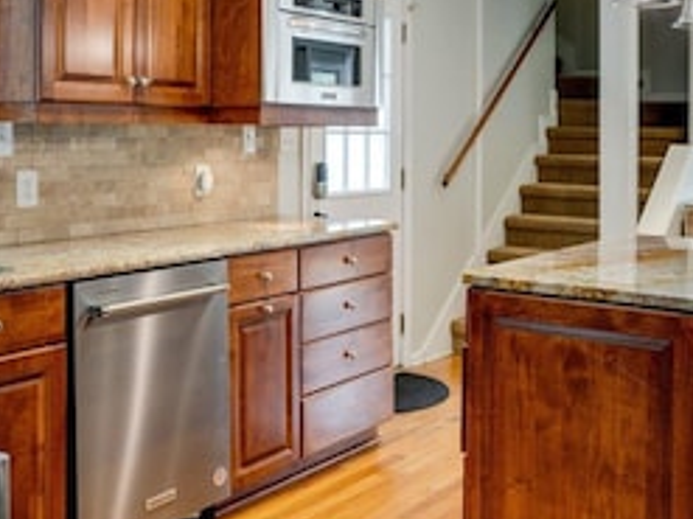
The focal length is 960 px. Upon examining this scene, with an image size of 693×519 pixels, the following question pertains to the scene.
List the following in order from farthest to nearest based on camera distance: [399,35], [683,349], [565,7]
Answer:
[565,7], [399,35], [683,349]

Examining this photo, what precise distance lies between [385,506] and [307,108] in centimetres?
147

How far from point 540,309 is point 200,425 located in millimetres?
1253

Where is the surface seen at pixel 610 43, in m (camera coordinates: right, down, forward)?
(1.36, -1.11, 4.78)

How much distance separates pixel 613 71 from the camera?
4.80m

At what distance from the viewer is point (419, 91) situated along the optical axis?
525 cm

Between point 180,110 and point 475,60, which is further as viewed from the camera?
point 475,60

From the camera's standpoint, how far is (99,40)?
3.09 meters

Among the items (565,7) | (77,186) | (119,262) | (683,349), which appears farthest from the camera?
(565,7)

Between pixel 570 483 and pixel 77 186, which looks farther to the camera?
pixel 77 186

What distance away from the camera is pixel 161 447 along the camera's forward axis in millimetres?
3044

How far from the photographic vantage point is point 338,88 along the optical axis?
3.80m

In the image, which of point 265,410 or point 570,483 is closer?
point 570,483

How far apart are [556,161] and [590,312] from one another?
4400mm

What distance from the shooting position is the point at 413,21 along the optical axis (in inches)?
202

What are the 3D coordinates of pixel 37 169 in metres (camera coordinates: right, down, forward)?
(-1.04, -0.31, 3.27)

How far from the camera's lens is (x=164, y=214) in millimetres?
3747

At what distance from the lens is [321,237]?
360 centimetres

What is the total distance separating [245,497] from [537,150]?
401 centimetres

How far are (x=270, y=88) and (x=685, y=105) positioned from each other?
505 centimetres

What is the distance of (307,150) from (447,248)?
1.52 metres

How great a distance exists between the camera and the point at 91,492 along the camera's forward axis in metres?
2.85

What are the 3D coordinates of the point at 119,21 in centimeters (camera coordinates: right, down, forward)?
(-76, -80, 316)
